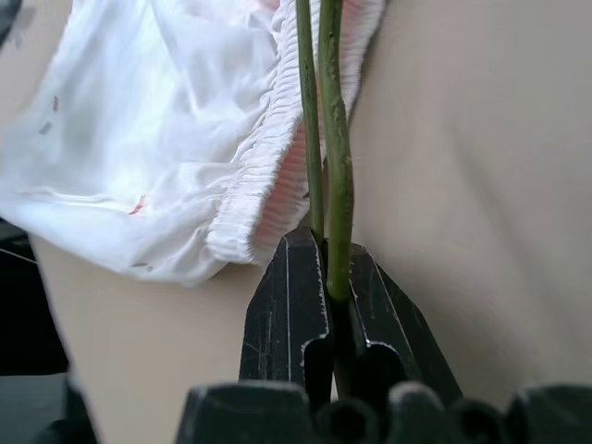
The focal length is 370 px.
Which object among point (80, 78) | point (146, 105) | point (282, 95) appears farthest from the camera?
point (80, 78)

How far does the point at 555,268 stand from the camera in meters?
0.082

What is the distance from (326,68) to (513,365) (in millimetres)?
76

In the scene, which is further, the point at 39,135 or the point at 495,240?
the point at 39,135

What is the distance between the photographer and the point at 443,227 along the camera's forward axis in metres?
0.097

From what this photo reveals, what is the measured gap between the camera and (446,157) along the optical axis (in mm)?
101

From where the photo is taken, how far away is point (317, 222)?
9.5 centimetres

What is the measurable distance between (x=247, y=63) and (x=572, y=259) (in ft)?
0.398

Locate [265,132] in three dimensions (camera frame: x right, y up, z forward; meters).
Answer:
(-0.009, 0.030, 0.123)

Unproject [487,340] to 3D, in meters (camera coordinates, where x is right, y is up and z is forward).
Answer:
(0.046, -0.028, 0.085)

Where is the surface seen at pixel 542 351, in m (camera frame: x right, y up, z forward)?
(0.055, -0.029, 0.079)

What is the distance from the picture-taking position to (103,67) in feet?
0.839

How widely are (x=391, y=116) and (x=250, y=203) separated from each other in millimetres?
51

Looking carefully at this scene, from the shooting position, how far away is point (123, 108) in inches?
8.85

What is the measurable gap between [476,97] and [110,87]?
23.1 centimetres

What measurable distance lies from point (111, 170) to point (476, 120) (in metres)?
0.193

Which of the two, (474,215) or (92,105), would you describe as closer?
(474,215)

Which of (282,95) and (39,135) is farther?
(39,135)

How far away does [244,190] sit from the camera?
0.381 ft

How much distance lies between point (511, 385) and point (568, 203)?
0.044m

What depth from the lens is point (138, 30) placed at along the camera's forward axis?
0.750ft

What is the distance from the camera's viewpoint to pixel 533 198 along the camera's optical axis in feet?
0.287

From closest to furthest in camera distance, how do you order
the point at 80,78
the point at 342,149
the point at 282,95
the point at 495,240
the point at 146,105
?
the point at 342,149 → the point at 495,240 → the point at 282,95 → the point at 146,105 → the point at 80,78
